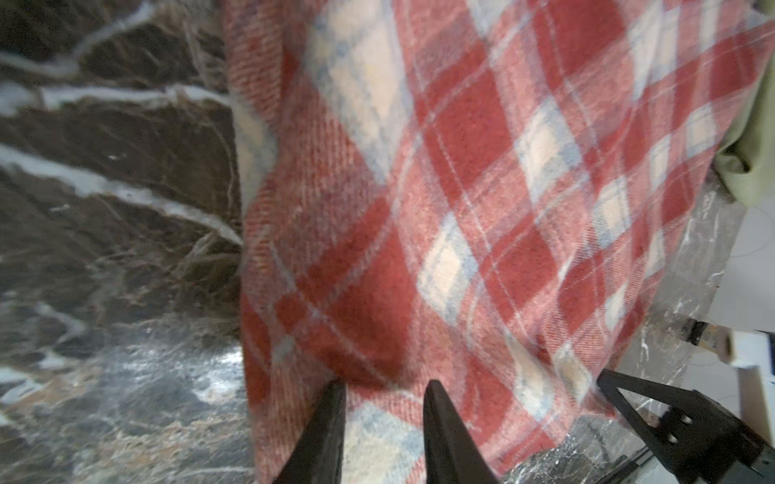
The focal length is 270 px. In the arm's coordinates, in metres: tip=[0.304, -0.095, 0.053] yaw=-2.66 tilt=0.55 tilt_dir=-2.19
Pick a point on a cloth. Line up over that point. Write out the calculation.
Cloth: at (461, 188)
Where the gripper would land: (337, 334)
Error right in the picture: about 0.049 m
Error up in the picture: about 0.066 m
Picture right, in the arm's axes = (cos(yaw), sin(yaw)) = (cos(-2.66), sin(-2.66)) = (-0.886, -0.463)
Picture up, in the arm's axes = (-sin(yaw), cos(yaw)) = (0.463, -0.886)
Move = error right * picture right + error up * picture up = 0.049 * (-0.886, -0.463) + 0.066 * (0.463, -0.886) = (-0.013, -0.081) m
Target = tip + move = (0.304, -0.095) + (-0.013, -0.081) = (0.291, -0.176) m
Distance to move = sqrt((-0.013)^2 + (-0.081)^2) = 0.082 m
Already lined up (within 0.02 m)? 0.082 >= 0.02, so no
